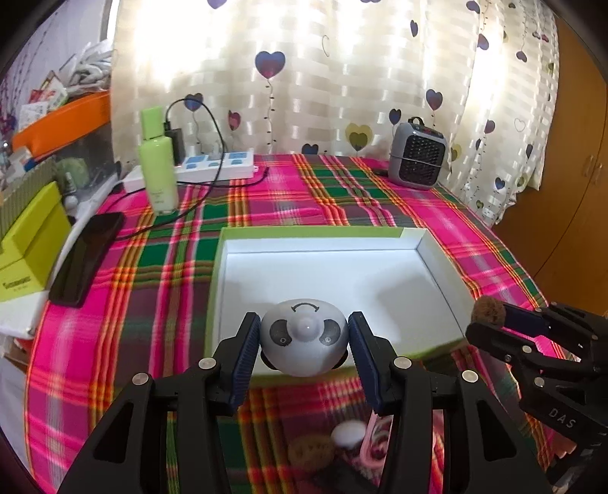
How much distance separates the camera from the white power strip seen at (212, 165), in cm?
Approx. 35.7 cm.
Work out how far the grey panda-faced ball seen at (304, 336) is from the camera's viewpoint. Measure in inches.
Approx. 4.0 in.
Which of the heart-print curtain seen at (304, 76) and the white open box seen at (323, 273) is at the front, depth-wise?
The white open box.
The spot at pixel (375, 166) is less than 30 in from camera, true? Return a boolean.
True
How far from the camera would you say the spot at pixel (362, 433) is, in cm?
Approx. 11.5 cm.
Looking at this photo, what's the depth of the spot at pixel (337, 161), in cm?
Approx. 48.5 cm.
